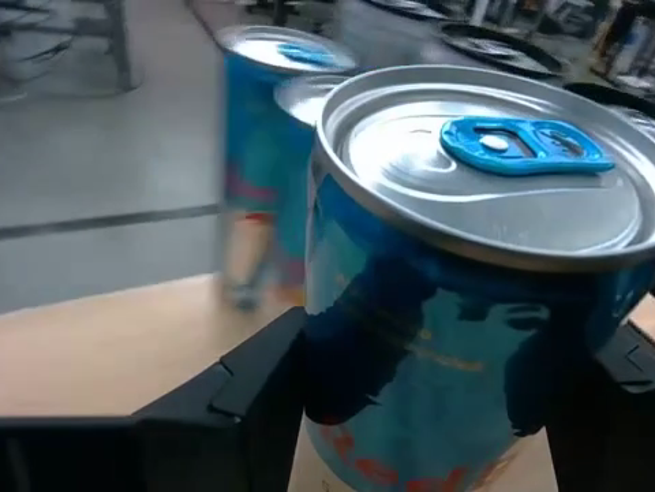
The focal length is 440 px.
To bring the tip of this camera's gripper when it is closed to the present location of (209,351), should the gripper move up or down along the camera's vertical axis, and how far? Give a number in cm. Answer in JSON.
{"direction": "down", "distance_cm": 3.2}

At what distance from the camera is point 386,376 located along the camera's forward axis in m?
0.073

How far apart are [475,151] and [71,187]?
208.3 cm

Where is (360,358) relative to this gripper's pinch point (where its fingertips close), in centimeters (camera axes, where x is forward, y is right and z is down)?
(-3.4, -1.2, -0.1)

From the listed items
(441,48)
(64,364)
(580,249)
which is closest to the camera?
(580,249)

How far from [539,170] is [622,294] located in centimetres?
2.3

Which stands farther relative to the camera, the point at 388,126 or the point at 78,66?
the point at 78,66

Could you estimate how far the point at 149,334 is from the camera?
0.224 metres

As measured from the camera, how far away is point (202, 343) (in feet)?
0.739

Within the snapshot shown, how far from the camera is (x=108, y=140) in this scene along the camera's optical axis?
85.34 inches

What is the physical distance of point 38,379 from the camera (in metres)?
0.197

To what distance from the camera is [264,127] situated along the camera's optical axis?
0.570ft

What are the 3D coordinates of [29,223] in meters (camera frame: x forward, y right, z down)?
(1.654, -1.068, -0.080)

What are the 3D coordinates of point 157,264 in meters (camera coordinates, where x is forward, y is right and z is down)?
(1.607, -0.598, 0.066)

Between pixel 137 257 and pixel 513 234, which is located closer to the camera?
pixel 513 234

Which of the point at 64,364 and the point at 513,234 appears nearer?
the point at 513,234

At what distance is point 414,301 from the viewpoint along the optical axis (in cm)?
6.2

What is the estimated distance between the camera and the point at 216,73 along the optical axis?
3032mm

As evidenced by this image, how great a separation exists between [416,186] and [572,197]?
0.083ft

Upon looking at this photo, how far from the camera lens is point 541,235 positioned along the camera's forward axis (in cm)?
6.1

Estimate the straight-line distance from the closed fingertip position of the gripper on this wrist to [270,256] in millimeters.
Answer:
80

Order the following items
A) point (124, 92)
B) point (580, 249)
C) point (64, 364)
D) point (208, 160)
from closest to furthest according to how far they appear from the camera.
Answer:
point (580, 249) < point (64, 364) < point (208, 160) < point (124, 92)

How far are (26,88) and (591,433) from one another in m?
2.952

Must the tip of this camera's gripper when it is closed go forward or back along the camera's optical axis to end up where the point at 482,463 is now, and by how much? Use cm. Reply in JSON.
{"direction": "back", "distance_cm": 2.6}

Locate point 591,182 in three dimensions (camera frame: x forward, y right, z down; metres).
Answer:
(0.071, 0.044, -0.011)

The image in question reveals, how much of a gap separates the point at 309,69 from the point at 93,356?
0.527 ft

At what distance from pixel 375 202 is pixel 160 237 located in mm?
1774
